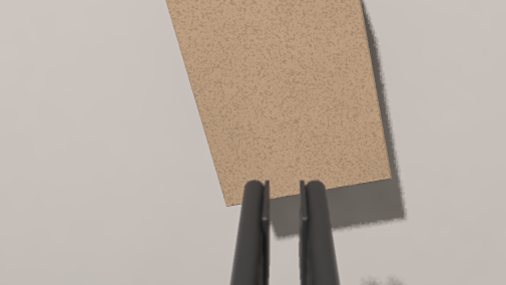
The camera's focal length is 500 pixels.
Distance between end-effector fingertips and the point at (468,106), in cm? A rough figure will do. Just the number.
19
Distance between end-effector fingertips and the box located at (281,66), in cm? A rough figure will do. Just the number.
10
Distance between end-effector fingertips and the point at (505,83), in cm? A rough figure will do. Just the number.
20
